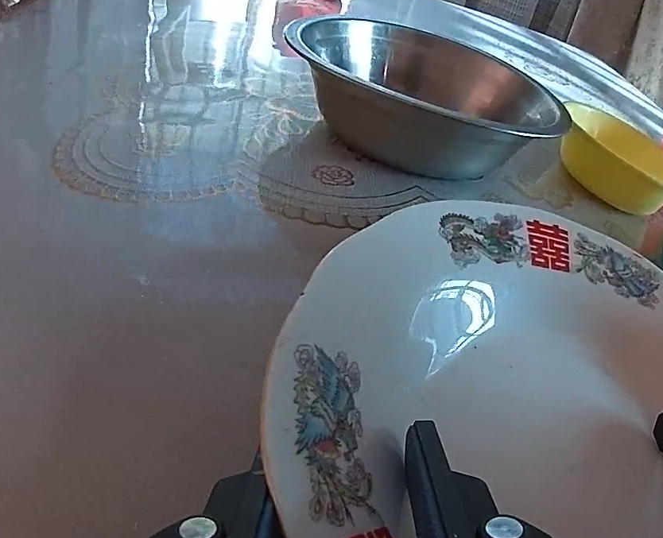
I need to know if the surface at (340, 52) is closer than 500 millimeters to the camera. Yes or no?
yes
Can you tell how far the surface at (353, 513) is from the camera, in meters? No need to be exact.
0.09 meters
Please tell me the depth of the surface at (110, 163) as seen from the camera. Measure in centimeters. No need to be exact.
22 centimeters
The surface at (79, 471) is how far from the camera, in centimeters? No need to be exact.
11 centimeters
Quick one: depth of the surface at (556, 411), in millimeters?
152 millimeters
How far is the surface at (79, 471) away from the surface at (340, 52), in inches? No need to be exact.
11 inches
